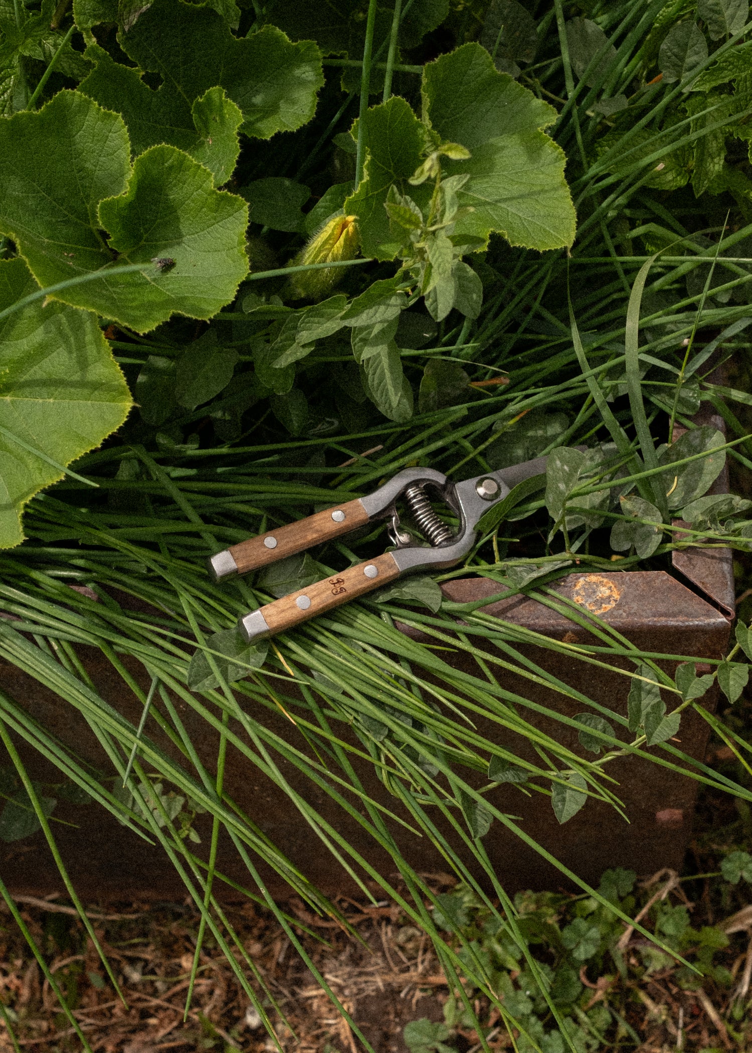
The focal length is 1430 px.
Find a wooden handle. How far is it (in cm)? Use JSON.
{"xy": [320, 598], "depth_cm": 70.3}
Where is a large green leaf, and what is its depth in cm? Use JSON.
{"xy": [492, 166], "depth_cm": 70.5}
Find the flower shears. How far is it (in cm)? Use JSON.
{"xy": [385, 567], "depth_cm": 71.5}
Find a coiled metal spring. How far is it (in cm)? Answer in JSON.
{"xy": [426, 516], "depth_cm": 74.1}
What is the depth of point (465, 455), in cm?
78.7
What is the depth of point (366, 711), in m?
0.707
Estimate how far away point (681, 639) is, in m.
0.712
